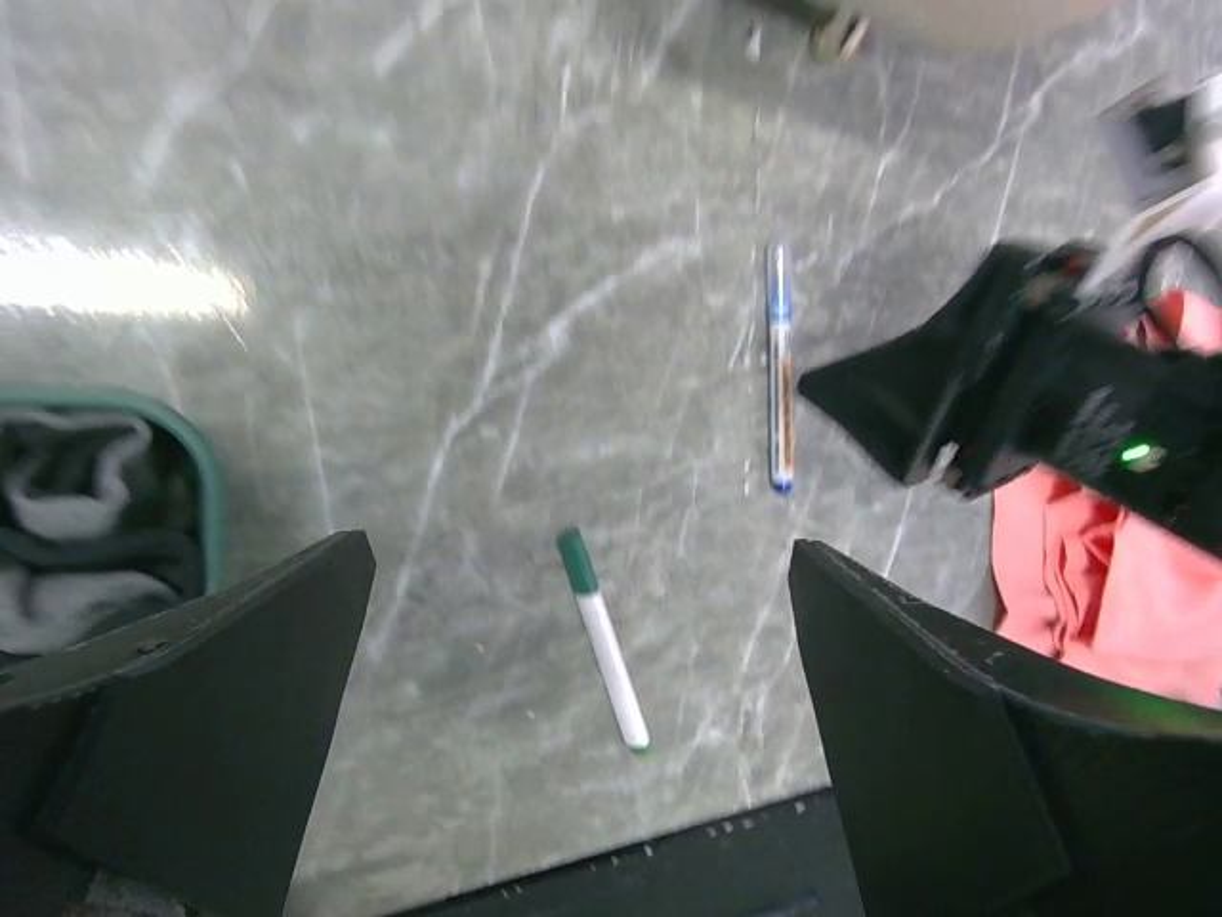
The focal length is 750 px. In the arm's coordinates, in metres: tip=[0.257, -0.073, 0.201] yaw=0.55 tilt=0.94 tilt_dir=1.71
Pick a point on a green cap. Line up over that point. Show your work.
Green cap: at (569, 543)
Going straight down, the gripper lands at: (385, 485)
Gap right in the image ≈ 0.085 m
Gap up in the image ≈ -0.030 m
Image right, in the arm's axes = (cos(yaw), sin(yaw)) = (cos(0.55), sin(0.55)) = (0.853, 0.523)
Image up, in the arm's axes = (-sin(yaw), cos(yaw)) = (-0.523, 0.853)
Move = gap right · image right + gap up · image up = 0.085 · (0.853, 0.523) + (-0.030) · (-0.523, 0.853) = (0.088, 0.019) m
Goal = tip + move = (0.257, -0.073) + (0.088, 0.019) = (0.345, -0.054) m
Length of the move = √(0.088² + 0.019²) = 0.090 m
Lined up before moving (within 0.02 m)? 0.090 ≥ 0.02, so no
